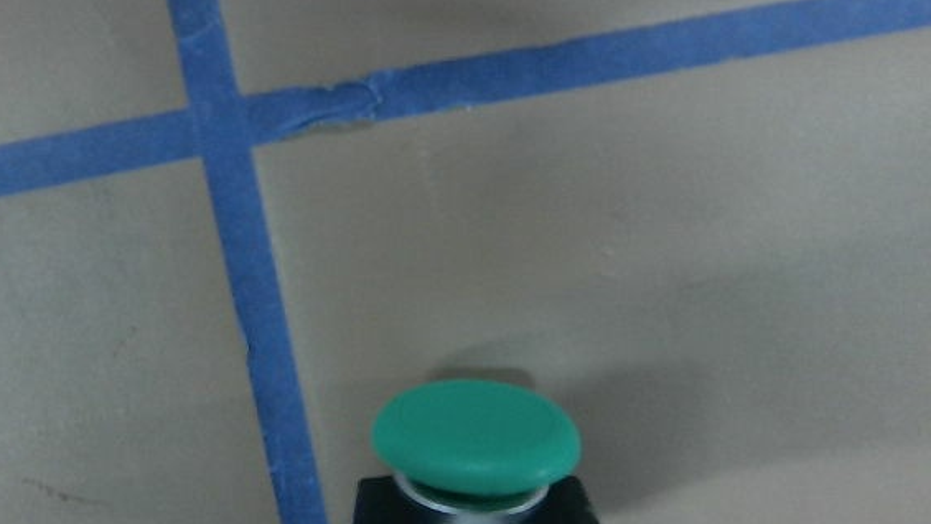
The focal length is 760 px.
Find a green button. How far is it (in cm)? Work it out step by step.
Location: (460, 437)
Edges: (373, 437), (579, 437)
Span in the image = 579 - 373 = 206 px
True span: about 4.1 cm
Depth = focal length * true span / span in the image = 760 * 4.1 / 206 = 15.1 cm
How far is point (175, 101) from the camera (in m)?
0.161
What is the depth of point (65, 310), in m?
0.167
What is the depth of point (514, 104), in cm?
16.4
